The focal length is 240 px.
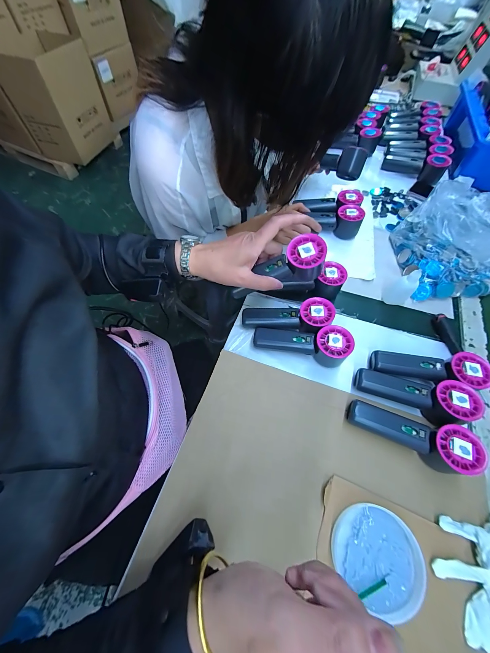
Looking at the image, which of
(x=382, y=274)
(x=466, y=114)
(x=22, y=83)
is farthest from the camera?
(x=22, y=83)

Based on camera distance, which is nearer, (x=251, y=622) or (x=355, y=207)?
(x=251, y=622)

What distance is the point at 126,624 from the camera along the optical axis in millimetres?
197

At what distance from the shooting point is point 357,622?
0.14 metres

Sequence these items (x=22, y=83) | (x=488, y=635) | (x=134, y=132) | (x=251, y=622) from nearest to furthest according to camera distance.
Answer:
(x=251, y=622), (x=488, y=635), (x=134, y=132), (x=22, y=83)

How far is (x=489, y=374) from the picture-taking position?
0.35 meters

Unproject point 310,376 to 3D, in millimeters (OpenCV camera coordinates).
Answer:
(108, 84, 397)

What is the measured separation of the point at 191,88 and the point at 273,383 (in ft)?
1.44

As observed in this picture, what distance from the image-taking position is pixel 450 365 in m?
0.37

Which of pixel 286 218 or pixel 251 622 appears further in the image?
pixel 286 218

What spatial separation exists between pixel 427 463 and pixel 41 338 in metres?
0.48

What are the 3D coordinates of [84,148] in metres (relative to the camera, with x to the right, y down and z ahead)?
(-1.093, -1.210, 1.628)

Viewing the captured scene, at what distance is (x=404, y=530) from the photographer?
0.953 feet

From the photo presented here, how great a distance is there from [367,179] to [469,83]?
50.5cm

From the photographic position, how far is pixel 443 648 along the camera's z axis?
0.867ft

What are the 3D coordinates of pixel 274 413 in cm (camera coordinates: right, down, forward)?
(4.6, 13.6, 37.2)

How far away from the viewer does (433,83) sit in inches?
35.01

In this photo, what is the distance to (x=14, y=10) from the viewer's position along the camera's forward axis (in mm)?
1438

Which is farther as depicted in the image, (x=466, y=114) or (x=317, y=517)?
(x=466, y=114)

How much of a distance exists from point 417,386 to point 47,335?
45.3 cm

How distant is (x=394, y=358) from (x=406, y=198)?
498 millimetres

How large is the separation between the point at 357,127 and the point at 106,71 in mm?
2225

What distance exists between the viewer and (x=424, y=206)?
535 mm
